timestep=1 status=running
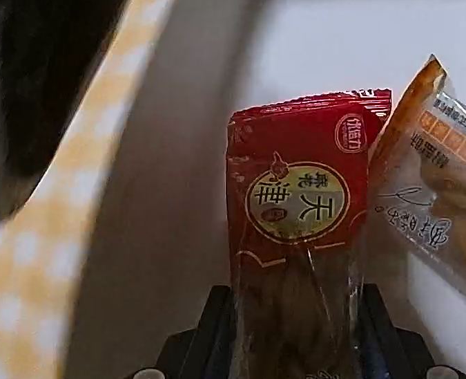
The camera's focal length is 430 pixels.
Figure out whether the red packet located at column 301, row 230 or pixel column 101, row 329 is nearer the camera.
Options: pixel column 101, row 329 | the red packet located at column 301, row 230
the red packet located at column 301, row 230
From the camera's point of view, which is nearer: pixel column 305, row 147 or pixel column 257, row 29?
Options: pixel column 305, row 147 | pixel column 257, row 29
pixel column 305, row 147
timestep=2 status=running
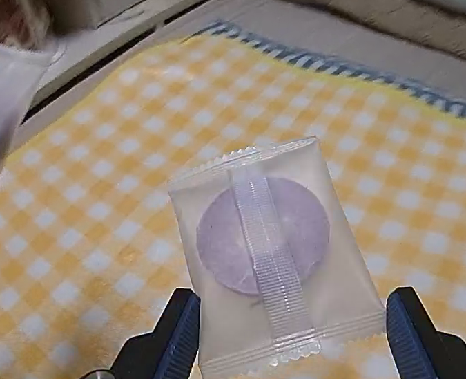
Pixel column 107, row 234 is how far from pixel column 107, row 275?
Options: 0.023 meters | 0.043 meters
0.043 meters
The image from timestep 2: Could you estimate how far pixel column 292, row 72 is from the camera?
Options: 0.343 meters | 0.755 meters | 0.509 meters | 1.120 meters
0.509 meters
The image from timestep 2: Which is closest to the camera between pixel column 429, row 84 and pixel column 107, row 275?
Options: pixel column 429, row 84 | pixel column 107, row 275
pixel column 107, row 275
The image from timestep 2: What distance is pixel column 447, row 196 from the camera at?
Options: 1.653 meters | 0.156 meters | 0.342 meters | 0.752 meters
0.342 meters
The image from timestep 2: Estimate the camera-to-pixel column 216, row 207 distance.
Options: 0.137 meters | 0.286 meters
0.137 meters
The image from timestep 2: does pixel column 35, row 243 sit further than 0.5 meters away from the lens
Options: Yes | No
No
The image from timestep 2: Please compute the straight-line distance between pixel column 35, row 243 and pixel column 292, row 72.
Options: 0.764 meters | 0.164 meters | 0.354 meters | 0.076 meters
0.354 meters
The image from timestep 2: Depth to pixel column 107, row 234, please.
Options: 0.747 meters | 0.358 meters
0.358 meters
